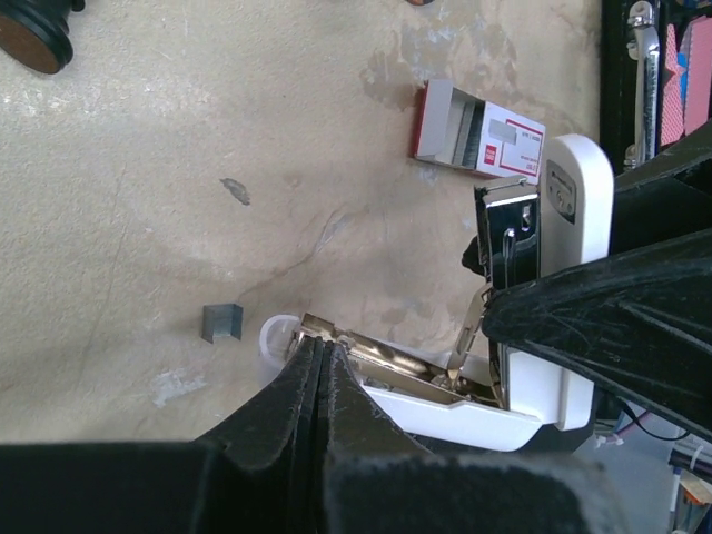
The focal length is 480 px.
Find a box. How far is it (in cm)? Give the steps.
Position in the image: (477, 138)
Endpoints: (472, 170), (488, 103)
Apparent span = √((488 - 472)² + (170 - 103)²) = 69 px
Actual span ≈ 3.6 cm
Depth = focal length × actual span / apparent span = 480 × 3.6 / 69 = 25.0 cm
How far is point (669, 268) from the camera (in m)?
0.117
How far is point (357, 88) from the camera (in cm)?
21.2
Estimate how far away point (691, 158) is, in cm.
14.7
